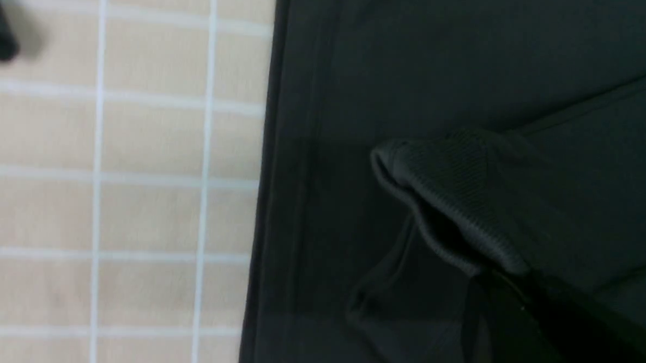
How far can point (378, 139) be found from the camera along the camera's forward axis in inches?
9.87

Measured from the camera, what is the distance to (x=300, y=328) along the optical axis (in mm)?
258

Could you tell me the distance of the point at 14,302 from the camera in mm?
226

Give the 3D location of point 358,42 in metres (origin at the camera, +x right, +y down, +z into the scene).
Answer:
(0.018, -0.068, 0.244)

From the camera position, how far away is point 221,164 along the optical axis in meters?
0.240

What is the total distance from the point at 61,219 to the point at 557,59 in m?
0.265

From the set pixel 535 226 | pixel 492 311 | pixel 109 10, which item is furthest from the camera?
pixel 535 226

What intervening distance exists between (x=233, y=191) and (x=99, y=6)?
101mm

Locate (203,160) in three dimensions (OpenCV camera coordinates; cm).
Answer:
(-5.7, -1.0, 23.8)

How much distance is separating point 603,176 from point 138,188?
248 millimetres

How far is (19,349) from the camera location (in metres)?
0.229

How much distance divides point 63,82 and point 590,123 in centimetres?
26.9

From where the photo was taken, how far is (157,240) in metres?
0.237

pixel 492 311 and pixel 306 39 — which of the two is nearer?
pixel 492 311

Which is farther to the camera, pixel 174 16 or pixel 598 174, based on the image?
pixel 598 174

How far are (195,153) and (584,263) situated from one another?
21.7 cm

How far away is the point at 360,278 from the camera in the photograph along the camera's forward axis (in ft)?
0.871

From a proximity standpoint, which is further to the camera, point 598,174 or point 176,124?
point 598,174

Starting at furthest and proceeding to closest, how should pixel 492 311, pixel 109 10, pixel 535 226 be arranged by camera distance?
pixel 535 226 > pixel 109 10 > pixel 492 311

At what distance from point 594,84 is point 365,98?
0.134 meters

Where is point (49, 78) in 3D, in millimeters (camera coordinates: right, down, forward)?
(-120, -45, 218)

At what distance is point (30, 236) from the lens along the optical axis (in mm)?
224

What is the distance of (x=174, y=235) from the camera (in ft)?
0.783
